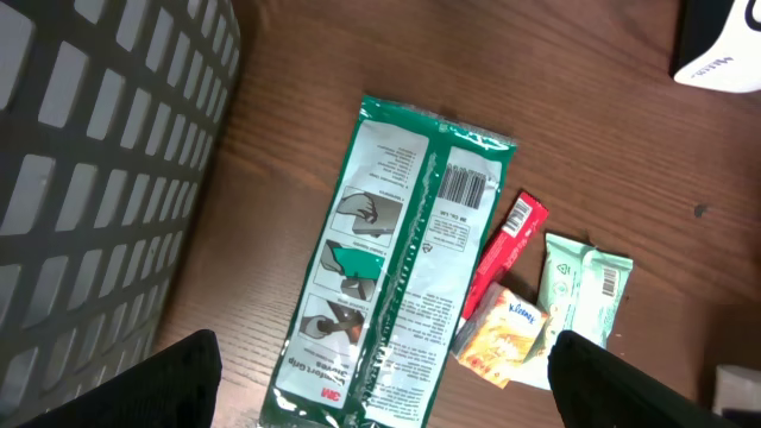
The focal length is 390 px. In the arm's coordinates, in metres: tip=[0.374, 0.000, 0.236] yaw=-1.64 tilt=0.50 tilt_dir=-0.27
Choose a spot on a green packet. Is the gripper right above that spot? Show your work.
Green packet: pixel (421, 180)
Where the gripper would land: (352, 264)
Gap right in the picture ≈ 0.058 m
Gap up in the picture ≈ 0.070 m
Picture right, in the arm's axes = (cos(yaw), sin(yaw)) = (cos(-1.64), sin(-1.64)) = (-0.069, -0.998)
Picture up, in the arm's axes = (-sin(yaw), cos(yaw)) = (0.998, -0.069)
Move = gap right * picture right + gap up * picture up = 0.058 * (-0.069, -0.998) + 0.070 * (0.998, -0.069) = (0.066, -0.063) m
Target = tip + move = (0.374, 0.000) + (0.066, -0.063) = (0.440, -0.063) m
Distance to move = sqrt(0.066^2 + (-0.063)^2) = 0.091 m
Lined up (within 0.02 m)? 0.091 >= 0.02, so no
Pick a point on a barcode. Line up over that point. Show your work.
Barcode: pixel (464, 183)
Where the gripper would land: (352, 264)
Gap right in the picture ≈ 0.095 m
Gap up in the picture ≈ 0.068 m
Picture right, in the arm's axes = (cos(yaw), sin(yaw)) = (cos(-1.64), sin(-1.64)) = (-0.069, -0.998)
Picture up, in the arm's axes = (-sin(yaw), cos(yaw)) = (0.998, -0.069)
Move = gap right * picture right + gap up * picture up = 0.095 * (-0.069, -0.998) + 0.068 * (0.998, -0.069) = (0.061, -0.100) m
Target = tip + move = (0.374, 0.000) + (0.061, -0.100) = (0.435, -0.100) m
Distance to move = sqrt(0.061^2 + (-0.100)^2) = 0.117 m
Lined up before moving (within 0.02 m)? 0.117 >= 0.02, so no
